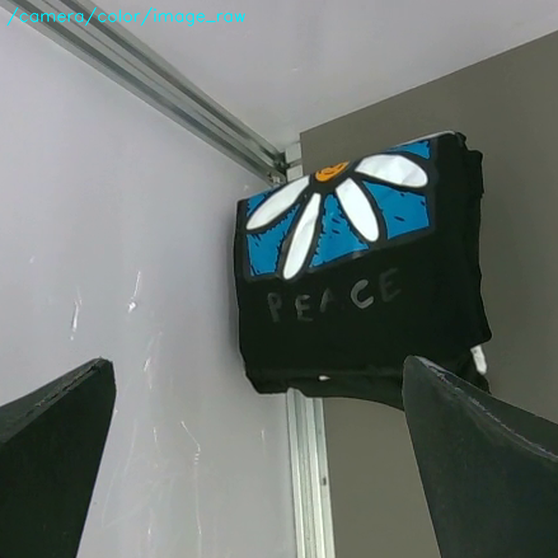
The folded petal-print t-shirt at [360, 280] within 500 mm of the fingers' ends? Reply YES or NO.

YES.

